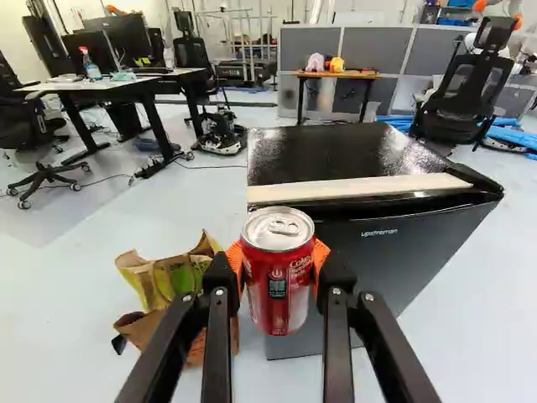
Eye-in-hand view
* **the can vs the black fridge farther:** the black fridge
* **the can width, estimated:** 2.0 inches
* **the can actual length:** 4.6 inches
